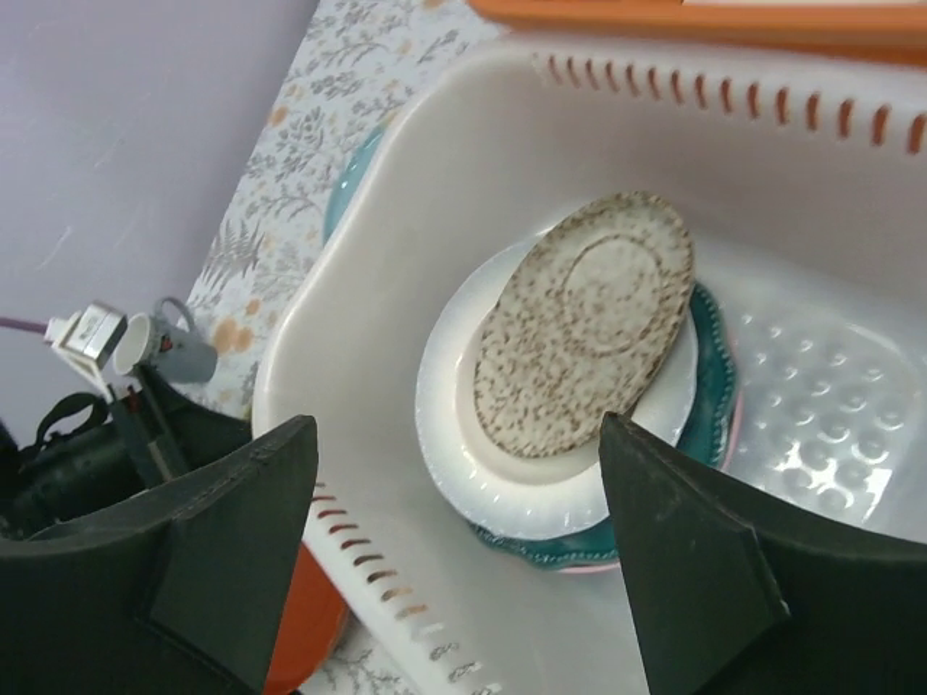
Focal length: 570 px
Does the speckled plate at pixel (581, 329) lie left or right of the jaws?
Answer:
Right.
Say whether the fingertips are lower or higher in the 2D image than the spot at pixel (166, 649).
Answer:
Higher.
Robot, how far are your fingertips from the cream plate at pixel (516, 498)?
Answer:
18.1 cm.
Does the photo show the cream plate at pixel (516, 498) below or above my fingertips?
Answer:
Below.
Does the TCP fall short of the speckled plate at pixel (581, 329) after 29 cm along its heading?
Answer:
No.
